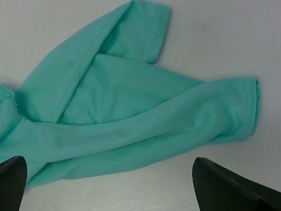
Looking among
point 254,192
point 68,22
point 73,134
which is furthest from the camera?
point 68,22

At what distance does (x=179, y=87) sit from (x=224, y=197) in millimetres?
301

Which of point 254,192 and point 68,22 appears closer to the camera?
point 254,192

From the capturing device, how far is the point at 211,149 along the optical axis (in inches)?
15.98

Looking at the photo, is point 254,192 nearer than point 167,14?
Yes

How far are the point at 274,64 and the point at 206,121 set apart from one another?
12.1cm

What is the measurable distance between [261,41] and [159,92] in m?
0.154

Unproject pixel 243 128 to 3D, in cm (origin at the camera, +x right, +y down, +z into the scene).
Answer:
(13.7, 3.2, 38.8)

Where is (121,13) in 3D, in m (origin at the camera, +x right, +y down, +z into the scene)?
(-0.027, -0.131, 0.403)

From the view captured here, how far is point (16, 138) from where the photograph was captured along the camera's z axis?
0.406 m

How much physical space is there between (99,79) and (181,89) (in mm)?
121

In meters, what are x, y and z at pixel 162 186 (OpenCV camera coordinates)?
(0.031, 0.120, 0.410)

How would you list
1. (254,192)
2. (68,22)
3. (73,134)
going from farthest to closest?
(68,22) > (73,134) > (254,192)

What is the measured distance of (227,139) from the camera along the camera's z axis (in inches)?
15.32

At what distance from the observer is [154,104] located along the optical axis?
40.9cm

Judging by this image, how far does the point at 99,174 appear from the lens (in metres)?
0.412

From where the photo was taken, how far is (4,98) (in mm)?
408

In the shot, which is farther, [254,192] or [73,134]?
[73,134]

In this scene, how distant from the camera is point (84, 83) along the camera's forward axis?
16.61 inches

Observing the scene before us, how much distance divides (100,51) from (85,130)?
11.9cm

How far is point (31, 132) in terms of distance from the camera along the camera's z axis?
402 mm

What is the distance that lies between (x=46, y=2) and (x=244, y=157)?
381 mm

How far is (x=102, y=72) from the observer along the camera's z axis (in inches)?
16.29
